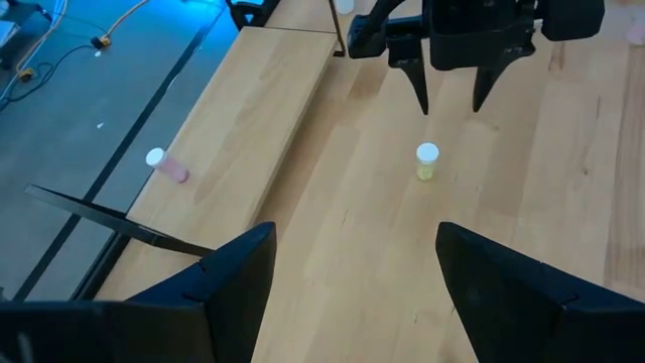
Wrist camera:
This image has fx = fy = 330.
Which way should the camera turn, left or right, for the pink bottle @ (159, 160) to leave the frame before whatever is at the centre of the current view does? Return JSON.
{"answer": "right"}

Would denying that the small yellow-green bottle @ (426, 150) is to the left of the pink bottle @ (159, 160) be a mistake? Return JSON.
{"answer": "no"}

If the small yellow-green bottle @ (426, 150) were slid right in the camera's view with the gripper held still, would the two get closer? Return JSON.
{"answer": "no"}

